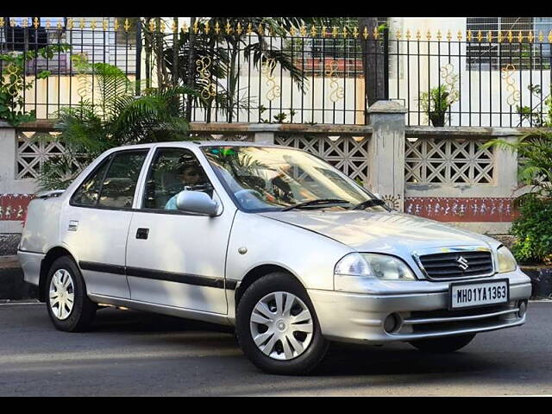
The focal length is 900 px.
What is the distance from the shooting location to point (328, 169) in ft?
24.1

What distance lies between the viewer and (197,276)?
6434 mm

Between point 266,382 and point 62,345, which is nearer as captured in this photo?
point 266,382

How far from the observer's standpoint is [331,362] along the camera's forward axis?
20.9 feet

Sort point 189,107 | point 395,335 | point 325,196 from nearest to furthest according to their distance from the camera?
point 395,335, point 325,196, point 189,107

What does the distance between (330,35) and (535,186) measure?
389 cm

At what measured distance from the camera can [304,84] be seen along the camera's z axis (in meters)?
15.0

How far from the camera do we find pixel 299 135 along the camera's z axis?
12578 millimetres

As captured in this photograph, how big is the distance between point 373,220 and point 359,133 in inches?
250

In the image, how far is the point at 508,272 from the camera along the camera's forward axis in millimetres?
6141

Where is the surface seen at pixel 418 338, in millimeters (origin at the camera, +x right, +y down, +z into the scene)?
(880, 811, 5566)

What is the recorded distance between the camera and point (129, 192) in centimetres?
733

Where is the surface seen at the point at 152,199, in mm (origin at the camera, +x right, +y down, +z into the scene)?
(-973, -58, 7102)

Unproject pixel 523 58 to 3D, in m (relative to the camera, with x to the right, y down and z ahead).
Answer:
(3.85, -2.32, 14.09)

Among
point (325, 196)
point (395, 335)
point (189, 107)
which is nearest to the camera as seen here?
point (395, 335)

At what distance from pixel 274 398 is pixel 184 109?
6.90 metres

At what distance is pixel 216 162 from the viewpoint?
6.86 metres

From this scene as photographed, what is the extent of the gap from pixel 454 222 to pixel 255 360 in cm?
740

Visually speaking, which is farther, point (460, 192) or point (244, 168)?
point (460, 192)

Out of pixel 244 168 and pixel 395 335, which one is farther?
pixel 244 168

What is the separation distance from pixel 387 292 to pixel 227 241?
4.35 feet

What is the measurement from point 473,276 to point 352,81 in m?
12.3

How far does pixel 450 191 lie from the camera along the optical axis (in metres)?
12.7
